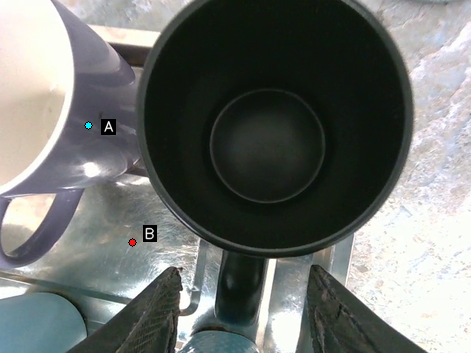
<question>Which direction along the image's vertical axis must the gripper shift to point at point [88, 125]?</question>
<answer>up</answer>
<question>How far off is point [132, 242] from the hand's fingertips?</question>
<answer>11.7 cm</answer>
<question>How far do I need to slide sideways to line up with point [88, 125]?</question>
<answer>left by 6.1 cm</answer>
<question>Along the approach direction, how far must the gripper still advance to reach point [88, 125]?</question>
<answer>3.8 cm</answer>
